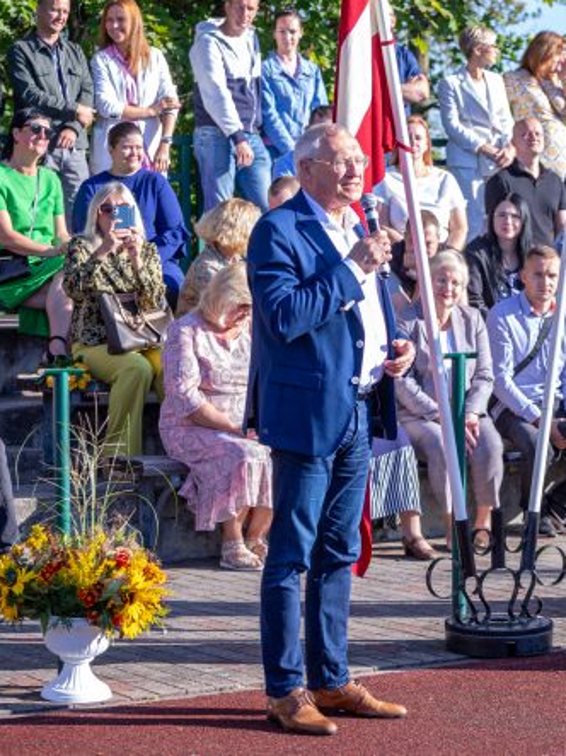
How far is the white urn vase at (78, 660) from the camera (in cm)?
736.7
